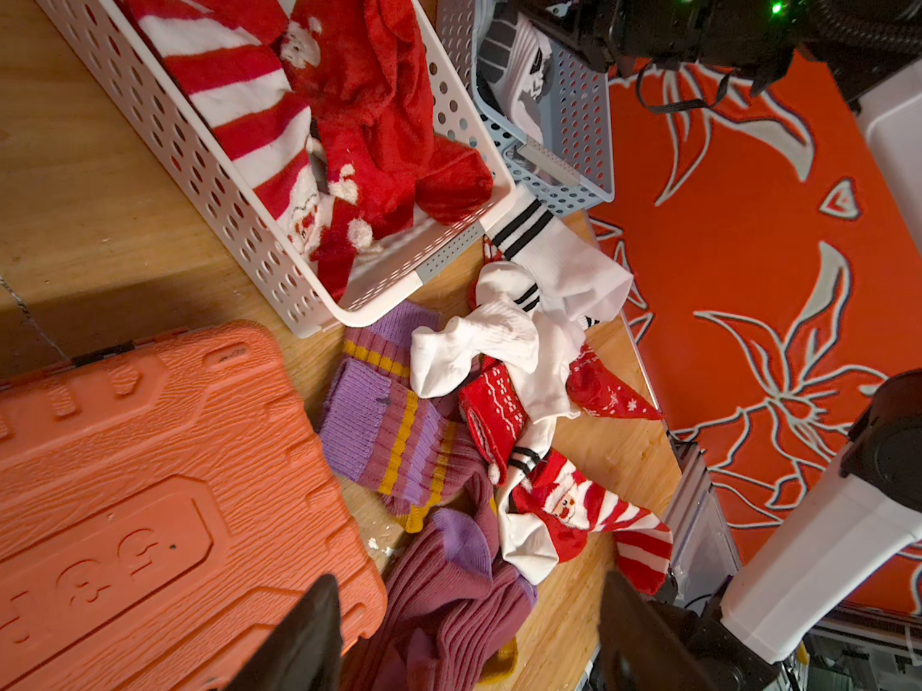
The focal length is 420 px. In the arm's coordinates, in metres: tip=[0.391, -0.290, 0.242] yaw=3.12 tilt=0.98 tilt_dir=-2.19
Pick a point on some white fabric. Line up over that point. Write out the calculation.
White fabric: at (233, 101)
Where the gripper would land: (267, 535)
Offset right in the picture ~ -0.051 m
Offset up in the picture ~ 0.205 m
Picture right, in the arm's axes = (cos(yaw), sin(yaw)) = (cos(3.12), sin(3.12)) = (-1.000, 0.022)
Picture up, in the arm's axes = (-sin(yaw), cos(yaw)) = (-0.022, -1.000)
Move = offset right * picture right + offset up * picture up = -0.051 * (-1.000, 0.022) + 0.205 * (-0.022, -1.000) = (0.046, -0.206) m
New position = tip + move = (0.391, -0.290) + (0.046, -0.206) = (0.437, -0.496) m
Length of the move = sqrt(0.046**2 + (-0.206)**2) = 0.211 m
Lined up already (within 0.02 m)? 0.211 >= 0.02, so no
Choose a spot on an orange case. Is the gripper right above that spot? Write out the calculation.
Orange case: at (110, 517)
Where the gripper would land: (267, 535)
Offset right in the picture ~ -0.065 m
Offset up in the picture ~ 0.012 m
Picture right, in the arm's axes = (cos(yaw), sin(yaw)) = (cos(3.12), sin(3.12)) = (-1.000, 0.022)
Picture up, in the arm's axes = (-sin(yaw), cos(yaw)) = (-0.022, -1.000)
Move = offset right * picture right + offset up * picture up = -0.065 * (-1.000, 0.022) + 0.012 * (-0.022, -1.000) = (0.065, -0.013) m
New position = tip + move = (0.391, -0.290) + (0.065, -0.013) = (0.456, -0.303) m
Length of the move = sqrt(0.065**2 + (-0.013)**2) = 0.066 m
Lined up (within 0.02 m)? 0.066 >= 0.02, so no
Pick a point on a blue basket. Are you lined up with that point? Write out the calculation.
Blue basket: at (562, 165)
Where the gripper would land: (267, 535)
Offset right in the picture ~ 0.225 m
Offset up in the picture ~ 0.309 m
Picture right, in the arm's axes = (cos(yaw), sin(yaw)) = (cos(3.12), sin(3.12)) = (-1.000, 0.022)
Picture up, in the arm's axes = (-sin(yaw), cos(yaw)) = (-0.022, -1.000)
Move = offset right * picture right + offset up * picture up = 0.225 * (-1.000, 0.022) + 0.309 * (-0.022, -1.000) = (-0.232, -0.304) m
New position = tip + move = (0.391, -0.290) + (-0.232, -0.304) = (0.159, -0.594) m
Length of the move = sqrt((-0.232)**2 + (-0.304)**2) = 0.382 m
Lined up (within 0.02 m)? 0.382 >= 0.02, so no
